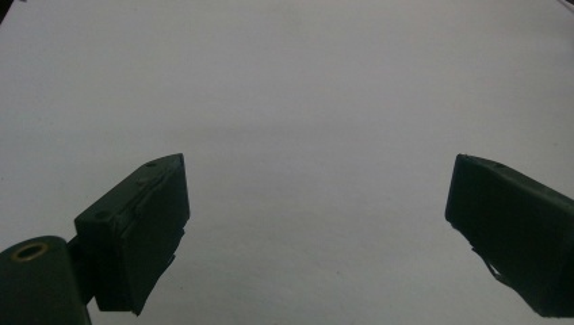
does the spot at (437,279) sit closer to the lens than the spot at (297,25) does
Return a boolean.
True

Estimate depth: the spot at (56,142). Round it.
About 16 centimetres

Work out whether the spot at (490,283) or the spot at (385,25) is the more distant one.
The spot at (385,25)

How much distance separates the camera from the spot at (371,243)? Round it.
About 15 centimetres

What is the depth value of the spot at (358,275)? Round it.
About 14 centimetres

